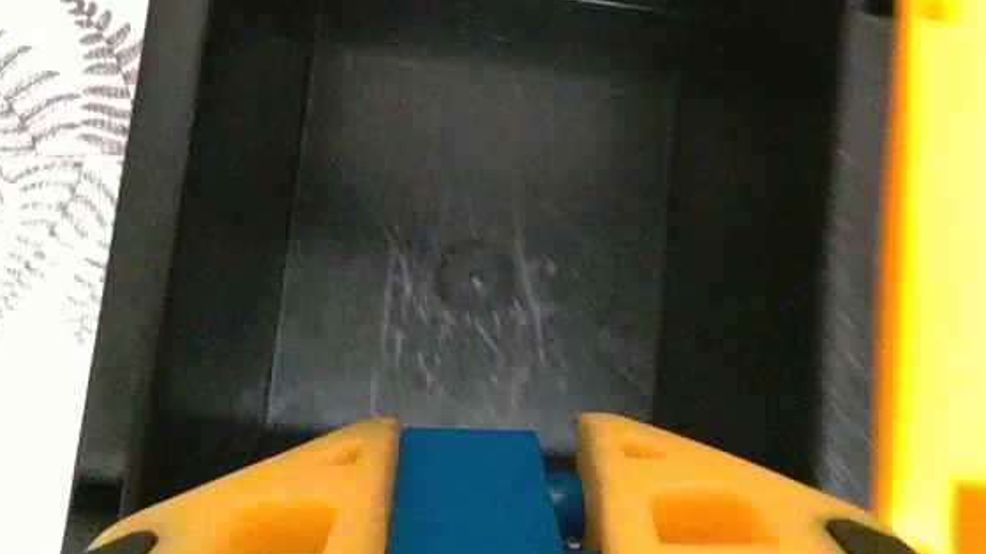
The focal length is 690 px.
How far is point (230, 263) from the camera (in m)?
0.129
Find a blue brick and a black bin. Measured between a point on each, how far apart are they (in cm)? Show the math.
Blue brick: pixel (475, 549), depth ≈ 7.0 cm
Black bin: pixel (507, 140), depth ≈ 18.2 cm
Gap across the image ≈ 5.2 cm
Depth gap = 18.2 - 7.0 = 11.2 cm
Total distance = √(gap across the image² + depth gap²) = √(5.2² + 11.2²) = 12.3 cm
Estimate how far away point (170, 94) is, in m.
0.103
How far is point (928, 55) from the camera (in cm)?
11.1
